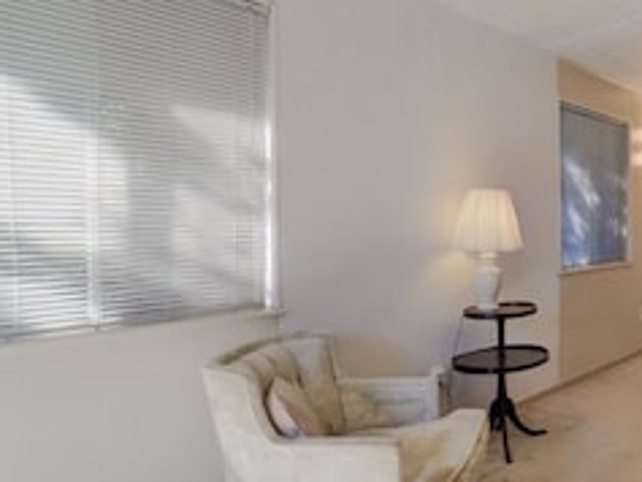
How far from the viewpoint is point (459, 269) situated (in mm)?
3782

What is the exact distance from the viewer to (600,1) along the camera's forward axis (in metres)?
3.51

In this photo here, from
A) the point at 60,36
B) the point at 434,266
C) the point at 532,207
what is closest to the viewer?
the point at 60,36

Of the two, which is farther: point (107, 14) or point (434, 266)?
point (434, 266)

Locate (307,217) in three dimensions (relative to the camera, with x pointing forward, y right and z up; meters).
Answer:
(3.10, -0.01, 0.10)

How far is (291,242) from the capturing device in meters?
3.04

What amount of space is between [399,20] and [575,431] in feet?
8.16

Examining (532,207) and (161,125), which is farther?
(532,207)

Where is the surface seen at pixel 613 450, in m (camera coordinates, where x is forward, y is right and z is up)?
(3.29, 1.57, -1.13)

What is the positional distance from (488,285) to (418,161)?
0.77m

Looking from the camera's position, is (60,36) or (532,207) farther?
(532,207)

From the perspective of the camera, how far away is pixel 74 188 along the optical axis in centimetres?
254

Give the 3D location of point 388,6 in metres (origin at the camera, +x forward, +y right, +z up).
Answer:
(3.41, 0.38, 1.16)

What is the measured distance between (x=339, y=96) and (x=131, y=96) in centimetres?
93

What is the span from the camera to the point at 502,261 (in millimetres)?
4130

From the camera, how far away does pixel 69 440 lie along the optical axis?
2.48 metres

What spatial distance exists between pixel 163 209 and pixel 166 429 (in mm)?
808

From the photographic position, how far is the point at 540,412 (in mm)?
4068

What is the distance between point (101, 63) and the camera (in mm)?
2607

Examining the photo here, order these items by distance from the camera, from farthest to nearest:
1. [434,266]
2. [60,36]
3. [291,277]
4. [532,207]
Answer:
[532,207], [434,266], [291,277], [60,36]

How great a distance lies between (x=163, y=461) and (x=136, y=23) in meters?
1.59

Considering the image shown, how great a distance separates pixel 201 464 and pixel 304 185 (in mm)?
1204

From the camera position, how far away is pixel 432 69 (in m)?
3.64
